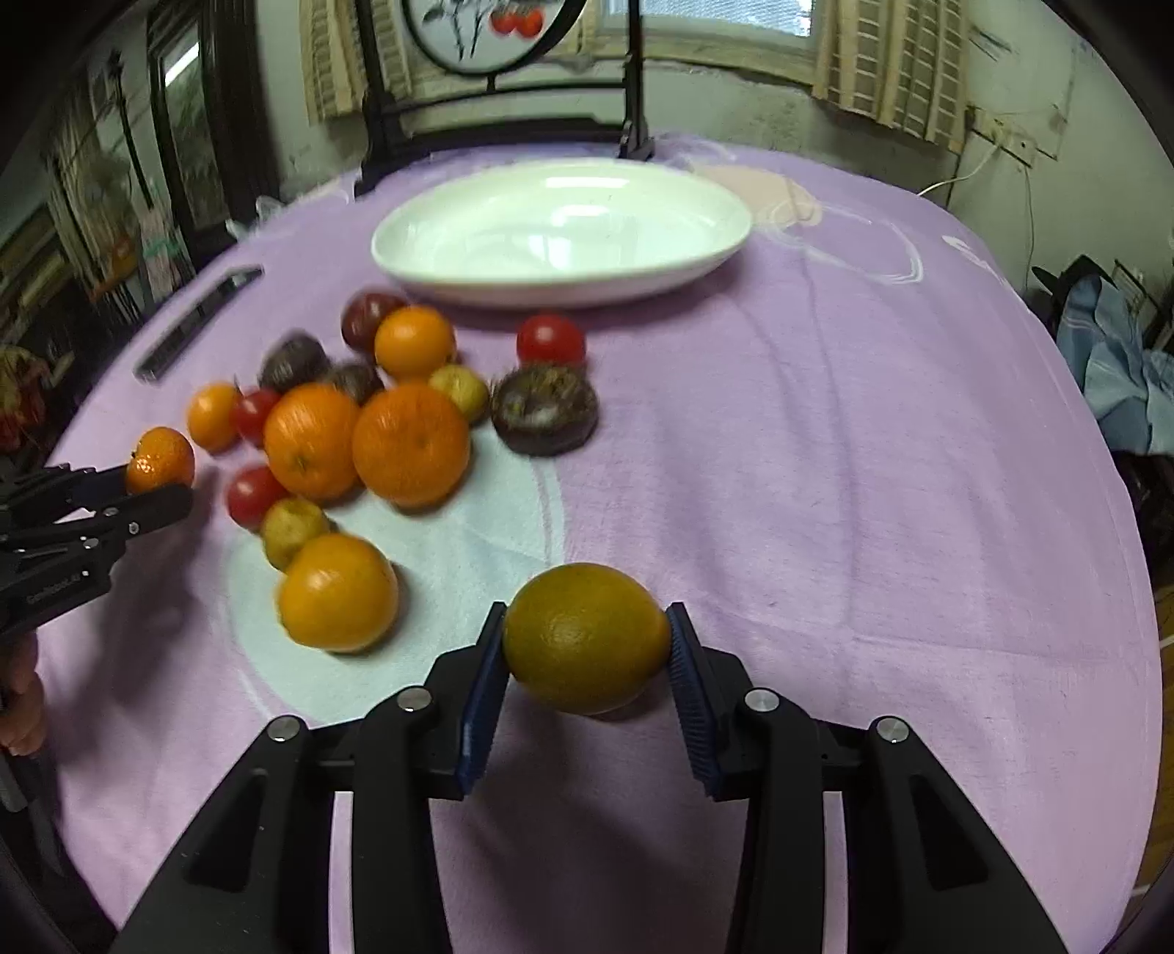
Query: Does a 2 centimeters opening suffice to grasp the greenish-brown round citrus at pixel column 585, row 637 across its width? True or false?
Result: false
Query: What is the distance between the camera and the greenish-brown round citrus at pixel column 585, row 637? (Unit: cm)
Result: 9.4 centimeters
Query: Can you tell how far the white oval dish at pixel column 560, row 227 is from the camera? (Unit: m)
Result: 0.290 meters
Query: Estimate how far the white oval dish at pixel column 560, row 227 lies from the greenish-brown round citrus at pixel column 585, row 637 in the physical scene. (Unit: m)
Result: 0.303 meters
